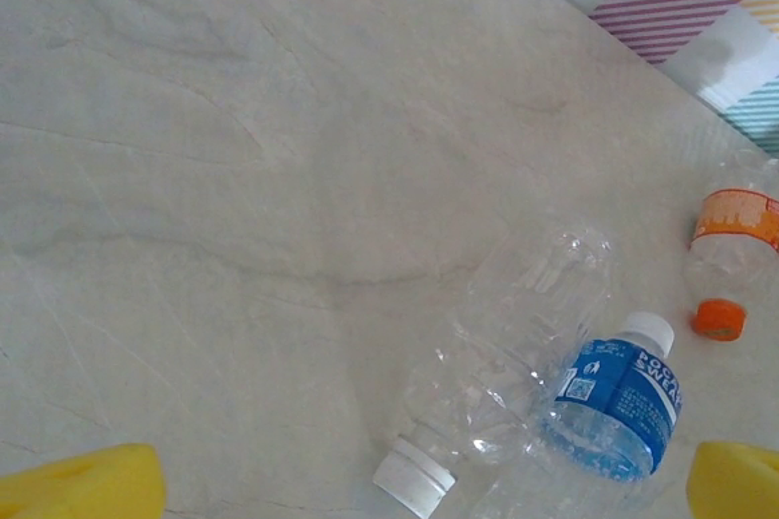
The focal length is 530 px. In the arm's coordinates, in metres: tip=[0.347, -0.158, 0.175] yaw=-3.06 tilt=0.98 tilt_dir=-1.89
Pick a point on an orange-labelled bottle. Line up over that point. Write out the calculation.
Orange-labelled bottle: pixel (736, 232)
Spot straight below the gripper: (236, 490)
Error right in the picture ≈ 0.318 m
Error up in the picture ≈ 0.175 m
Picture right, in the arm's axes = (cos(yaw), sin(yaw)) = (cos(-3.06), sin(-3.06)) = (-0.997, -0.082)
Picture up, in the arm's axes = (-sin(yaw), cos(yaw)) = (0.082, -0.997)
Move = error right · picture right + error up · picture up = 0.318 · (-0.997, -0.082) + 0.175 · (0.082, -0.997) = (-0.303, -0.201) m
Target = tip + move = (0.347, -0.158) + (-0.303, -0.201) = (0.044, -0.359) m
Length of the move = √((-0.303)² + (-0.201)²) = 0.364 m
Lined up before moving (within 0.02 m)? 0.364 ≥ 0.02, so no
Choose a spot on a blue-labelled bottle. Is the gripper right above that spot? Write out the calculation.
Blue-labelled bottle: pixel (613, 405)
Spot straight below the gripper: (236, 490)
Error right in the picture ≈ 0.154 m
Error up in the picture ≈ 0.037 m
Picture right, in the arm's axes = (cos(yaw), sin(yaw)) = (cos(-3.06), sin(-3.06)) = (-0.997, -0.082)
Picture up, in the arm's axes = (-sin(yaw), cos(yaw)) = (0.082, -0.997)
Move = error right · picture right + error up · picture up = 0.154 · (-0.997, -0.082) + 0.037 · (0.082, -0.997) = (-0.151, -0.050) m
Target = tip + move = (0.347, -0.158) + (-0.151, -0.050) = (0.196, -0.208) m
Length of the move = √((-0.151)² + (-0.050)²) = 0.159 m
Lined up (within 0.02 m)? 0.159 ≥ 0.02, so no
